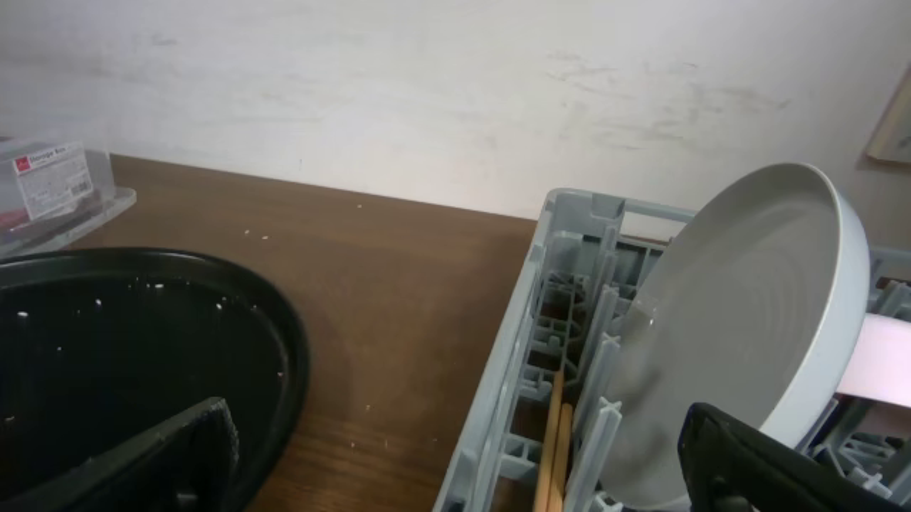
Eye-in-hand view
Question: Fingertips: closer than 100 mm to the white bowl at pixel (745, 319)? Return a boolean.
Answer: false

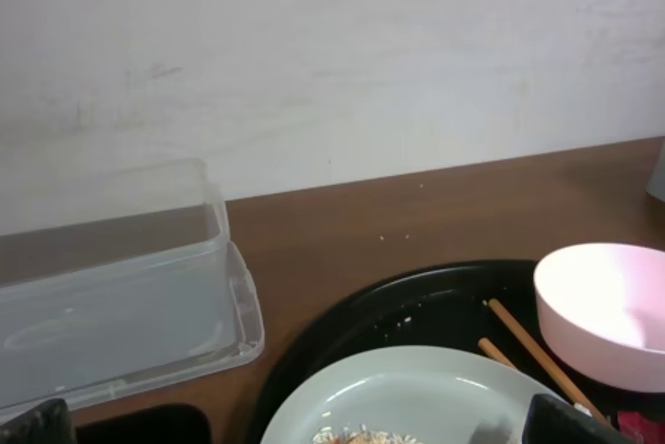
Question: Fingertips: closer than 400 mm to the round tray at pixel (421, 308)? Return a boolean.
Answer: true

